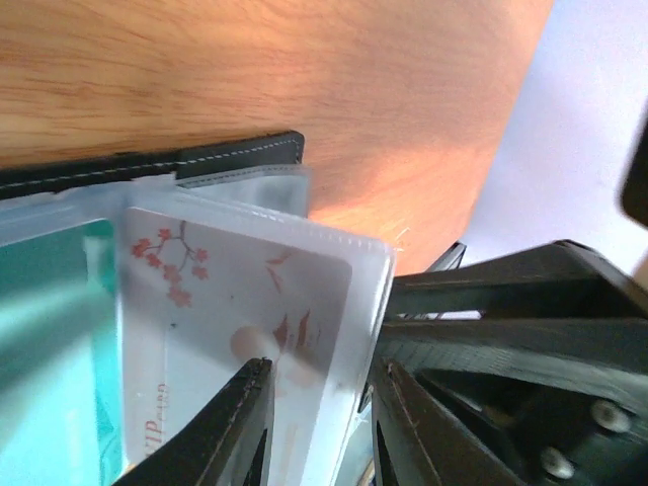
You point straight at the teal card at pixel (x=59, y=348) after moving 2.2 inches left and 0.6 inches up.
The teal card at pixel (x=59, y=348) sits 3.3 inches from the camera.
